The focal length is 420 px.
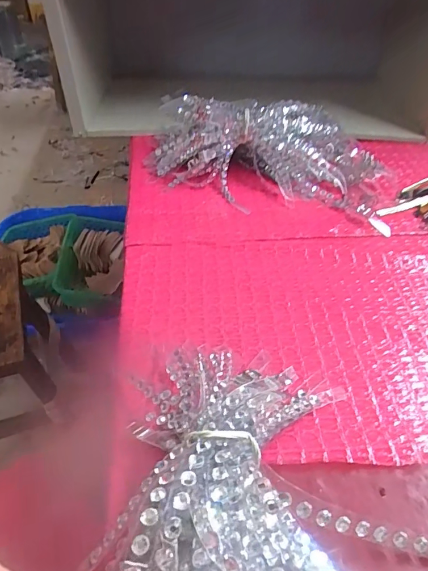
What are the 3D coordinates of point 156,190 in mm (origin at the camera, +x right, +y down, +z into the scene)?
(-77, -127, 568)

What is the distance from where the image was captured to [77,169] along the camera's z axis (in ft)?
7.535

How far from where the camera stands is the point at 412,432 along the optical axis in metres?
0.316

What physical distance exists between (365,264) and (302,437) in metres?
0.221

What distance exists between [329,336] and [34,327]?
0.927m

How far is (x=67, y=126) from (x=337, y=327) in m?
2.563

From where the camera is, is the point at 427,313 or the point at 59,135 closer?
the point at 427,313

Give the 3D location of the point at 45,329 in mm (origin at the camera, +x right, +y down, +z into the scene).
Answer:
(-441, 115, 1113)

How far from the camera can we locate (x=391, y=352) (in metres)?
0.371

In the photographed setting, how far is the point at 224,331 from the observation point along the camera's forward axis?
38.7 centimetres

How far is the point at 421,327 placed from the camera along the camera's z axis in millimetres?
394

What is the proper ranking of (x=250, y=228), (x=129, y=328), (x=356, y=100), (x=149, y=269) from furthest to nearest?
(x=356, y=100) > (x=250, y=228) > (x=149, y=269) > (x=129, y=328)

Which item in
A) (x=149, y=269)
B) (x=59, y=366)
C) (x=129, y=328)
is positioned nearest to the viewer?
(x=129, y=328)

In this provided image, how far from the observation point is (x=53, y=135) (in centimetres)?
260.3

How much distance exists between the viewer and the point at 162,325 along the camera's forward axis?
38.8cm

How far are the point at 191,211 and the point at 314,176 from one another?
0.182 m

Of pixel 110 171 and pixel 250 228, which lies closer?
pixel 250 228

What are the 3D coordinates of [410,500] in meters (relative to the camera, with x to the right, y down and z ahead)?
(0.121, 0.132, 0.261)

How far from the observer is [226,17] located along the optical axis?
0.747 m

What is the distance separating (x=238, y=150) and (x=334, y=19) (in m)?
0.461

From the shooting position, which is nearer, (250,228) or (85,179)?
(250,228)

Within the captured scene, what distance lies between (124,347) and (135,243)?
142 millimetres

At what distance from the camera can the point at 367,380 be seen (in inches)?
13.74
